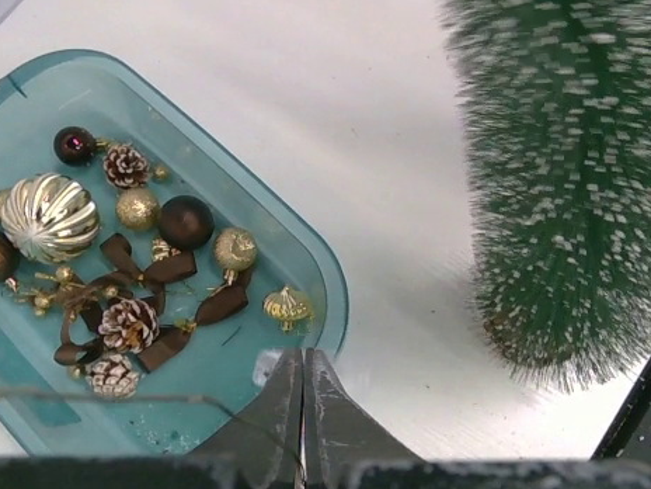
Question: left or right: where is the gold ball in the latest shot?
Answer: left

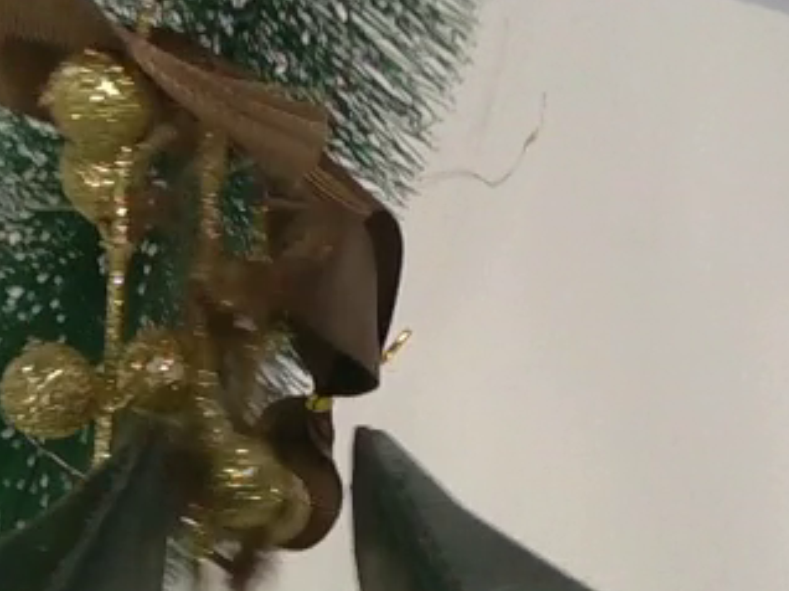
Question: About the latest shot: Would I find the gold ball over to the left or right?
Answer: left

